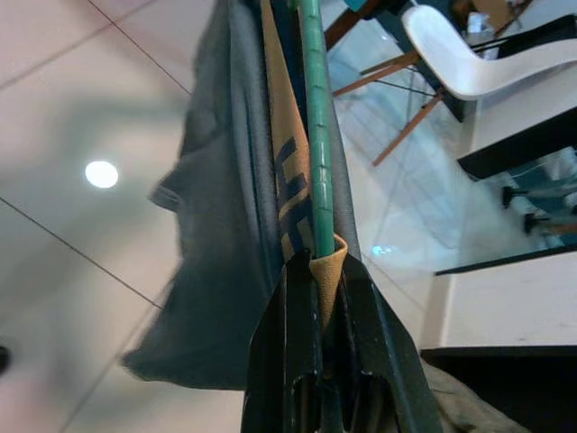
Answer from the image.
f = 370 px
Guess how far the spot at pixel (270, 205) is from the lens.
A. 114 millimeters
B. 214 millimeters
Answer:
A. 114 millimeters
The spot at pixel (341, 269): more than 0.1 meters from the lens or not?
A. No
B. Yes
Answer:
A. No
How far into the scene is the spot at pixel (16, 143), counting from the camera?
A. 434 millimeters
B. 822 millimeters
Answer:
B. 822 millimeters
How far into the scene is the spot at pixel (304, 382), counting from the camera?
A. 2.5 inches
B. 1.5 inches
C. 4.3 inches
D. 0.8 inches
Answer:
A. 2.5 inches
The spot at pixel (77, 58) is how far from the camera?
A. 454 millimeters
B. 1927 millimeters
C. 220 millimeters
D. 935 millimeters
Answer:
D. 935 millimeters
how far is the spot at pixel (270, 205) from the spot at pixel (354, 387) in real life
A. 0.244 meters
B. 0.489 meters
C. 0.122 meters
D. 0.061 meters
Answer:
D. 0.061 meters
